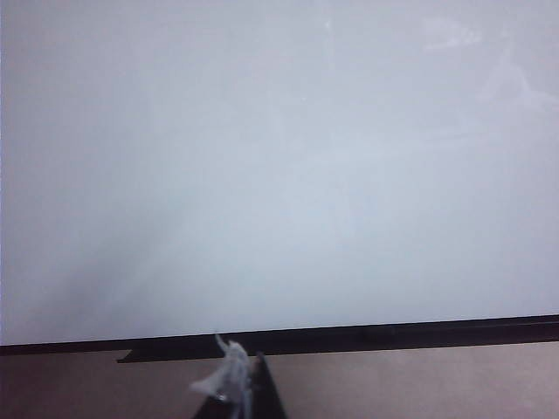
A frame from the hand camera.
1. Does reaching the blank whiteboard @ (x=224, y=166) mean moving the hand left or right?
Confirmed: left.
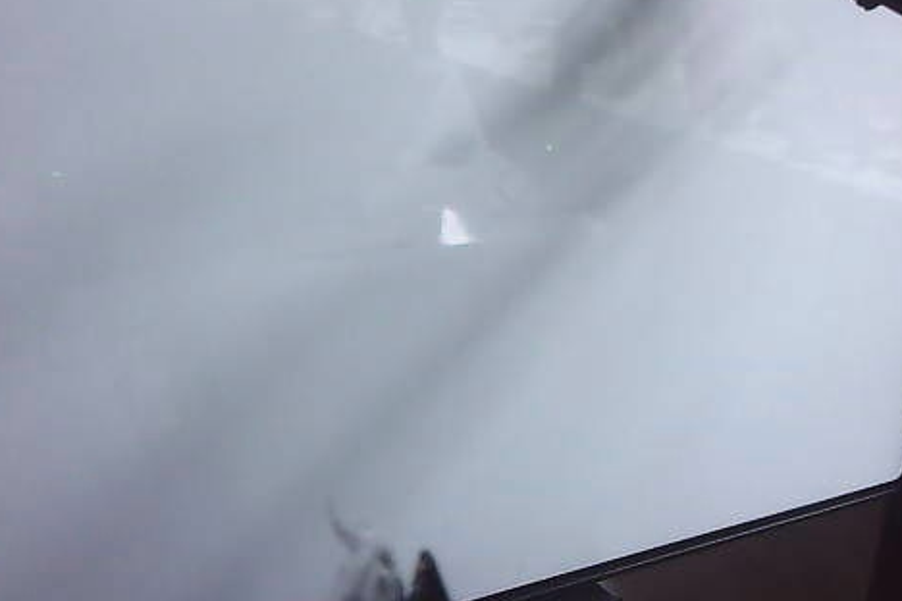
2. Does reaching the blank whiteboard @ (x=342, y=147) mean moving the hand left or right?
Confirmed: left.
